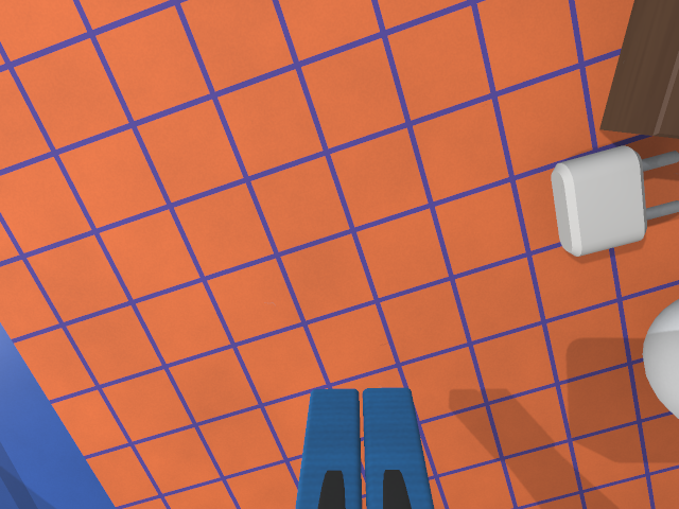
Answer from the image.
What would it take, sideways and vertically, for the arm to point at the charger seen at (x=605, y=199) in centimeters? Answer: right: 8.8 and up: 3.0
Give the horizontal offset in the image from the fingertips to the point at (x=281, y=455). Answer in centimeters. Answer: left: 3.4
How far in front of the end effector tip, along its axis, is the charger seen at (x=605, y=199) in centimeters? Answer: 7.7
